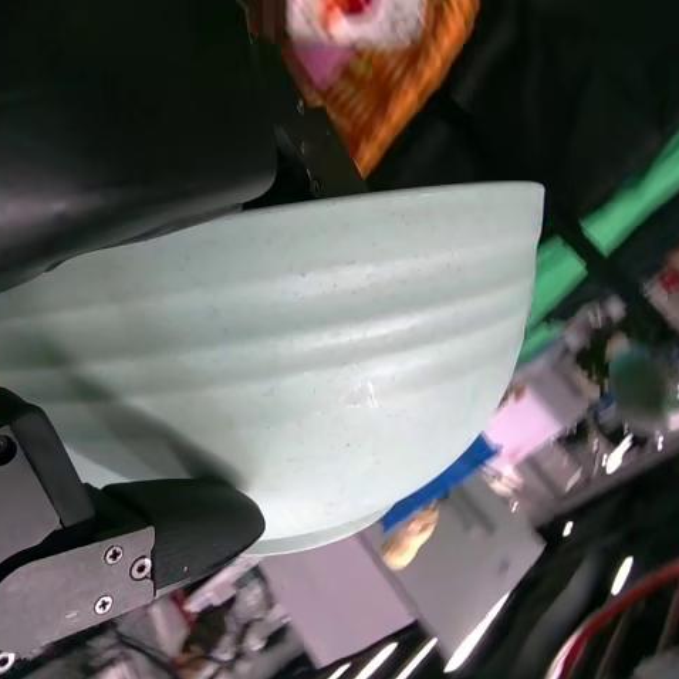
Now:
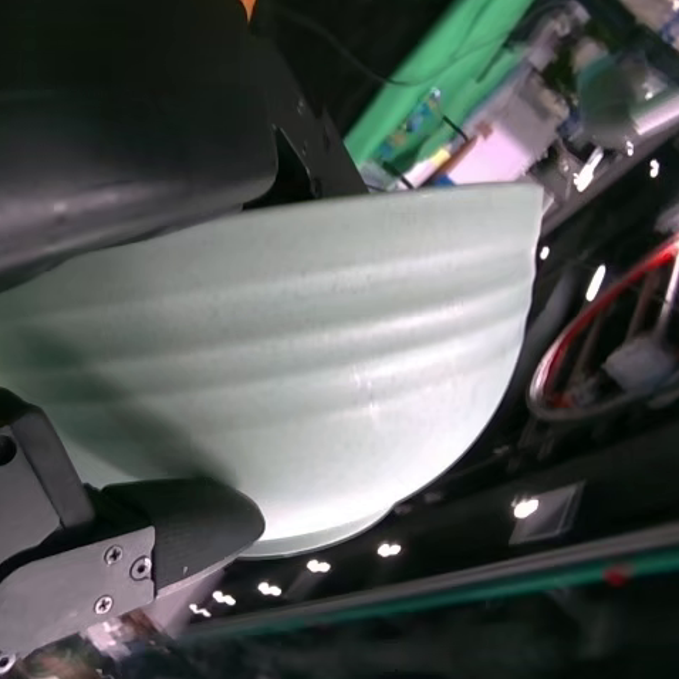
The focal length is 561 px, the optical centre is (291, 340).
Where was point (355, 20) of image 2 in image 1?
hidden
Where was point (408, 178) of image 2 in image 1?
hidden
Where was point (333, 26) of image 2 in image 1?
hidden
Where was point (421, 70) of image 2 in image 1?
hidden
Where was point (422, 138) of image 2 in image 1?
hidden
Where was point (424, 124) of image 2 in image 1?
hidden
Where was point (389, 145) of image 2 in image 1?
hidden
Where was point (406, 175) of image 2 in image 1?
hidden
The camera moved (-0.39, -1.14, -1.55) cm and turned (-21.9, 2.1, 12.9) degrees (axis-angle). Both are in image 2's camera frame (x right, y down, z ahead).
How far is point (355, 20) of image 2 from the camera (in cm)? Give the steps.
Same point in image 1: hidden, so can't triangulate
Depth ≈ 71.5 cm
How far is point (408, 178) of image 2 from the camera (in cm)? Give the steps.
Same point in image 1: hidden, so can't triangulate
Depth ≈ 106.4 cm
